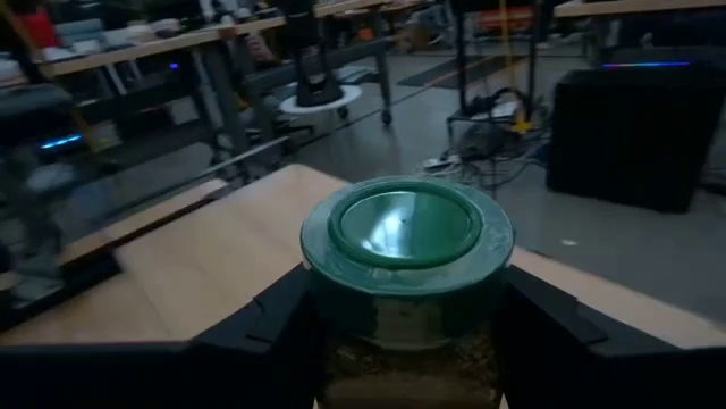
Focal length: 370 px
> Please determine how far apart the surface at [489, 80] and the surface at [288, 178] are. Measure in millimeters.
3400 millimeters
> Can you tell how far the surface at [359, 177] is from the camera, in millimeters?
2422 millimeters
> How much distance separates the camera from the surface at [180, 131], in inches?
100.7 inches
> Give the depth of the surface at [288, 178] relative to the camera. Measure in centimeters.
39.3 centimeters
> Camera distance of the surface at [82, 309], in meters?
0.491 meters
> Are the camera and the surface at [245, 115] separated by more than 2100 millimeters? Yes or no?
yes
